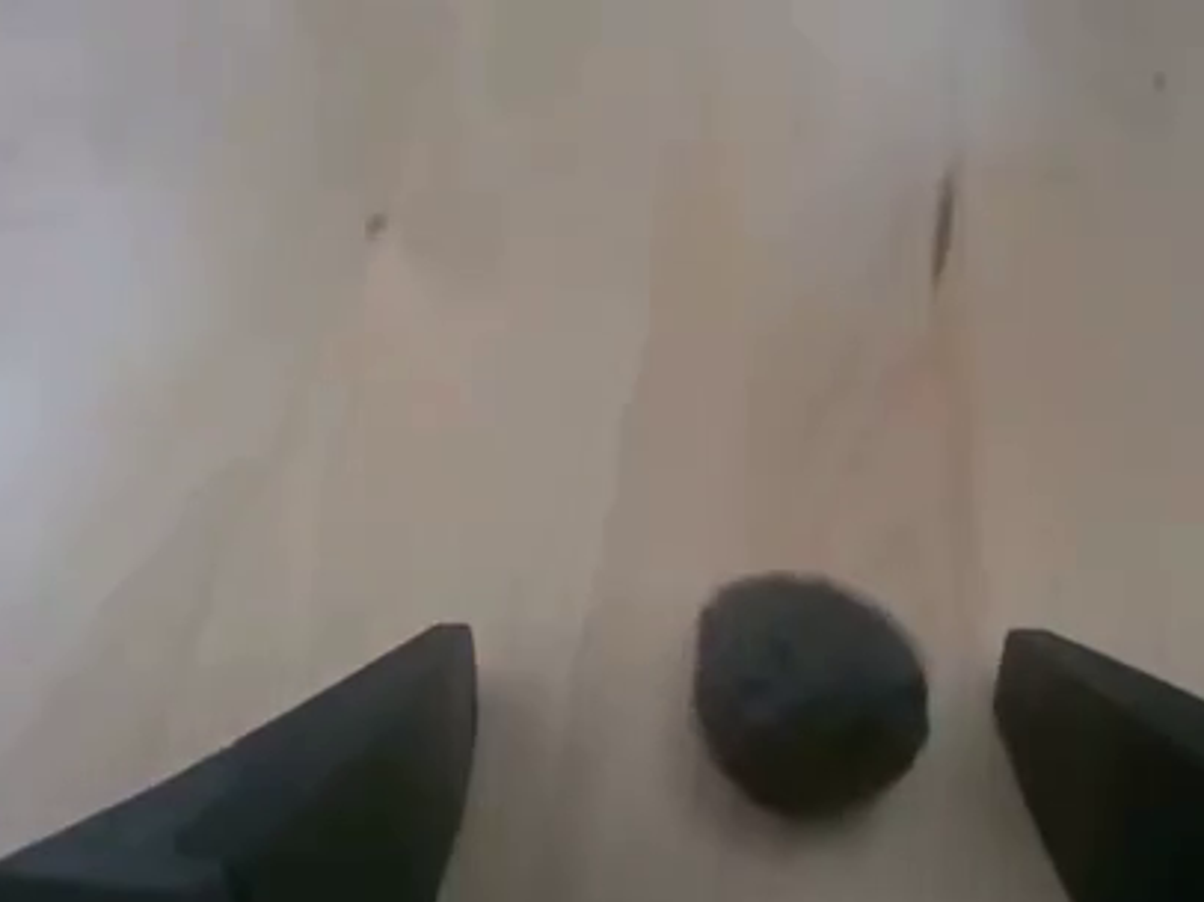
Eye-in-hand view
Tell me the distance from the camera to the small dark lumpy ball.
(1) 43.5 cm
(2) 20.0 cm
(3) 9.2 cm
3
how wide is the small dark lumpy ball, more than 1 cm?
(1) Yes
(2) No
1
